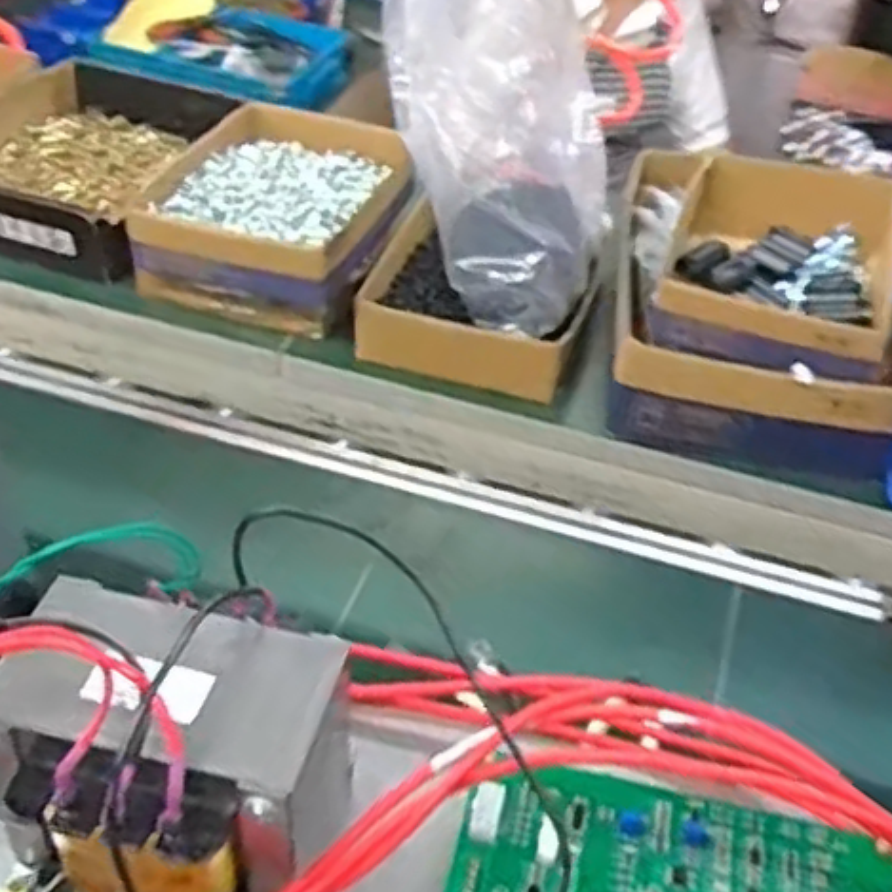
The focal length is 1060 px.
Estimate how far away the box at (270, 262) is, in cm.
72.8
